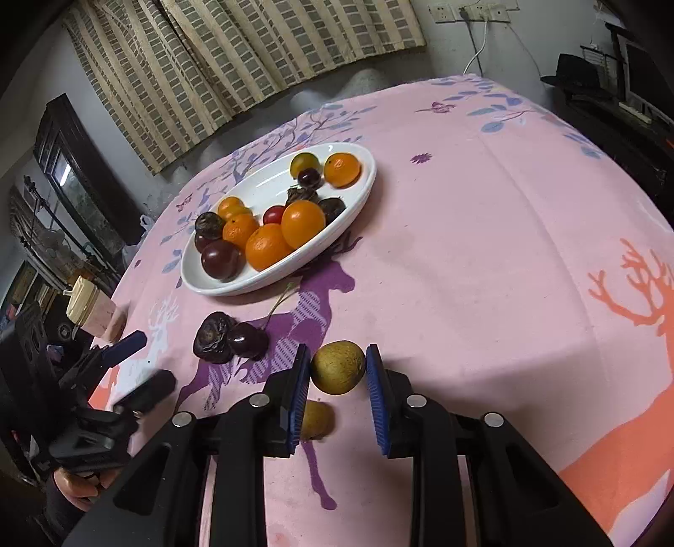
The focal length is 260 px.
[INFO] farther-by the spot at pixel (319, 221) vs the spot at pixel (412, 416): 122 millimeters
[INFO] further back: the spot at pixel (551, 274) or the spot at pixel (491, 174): The spot at pixel (491, 174)
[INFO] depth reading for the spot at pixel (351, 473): 116 millimeters
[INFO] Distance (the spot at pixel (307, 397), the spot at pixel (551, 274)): 179 millimeters
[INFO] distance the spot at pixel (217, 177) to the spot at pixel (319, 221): 491 millimeters
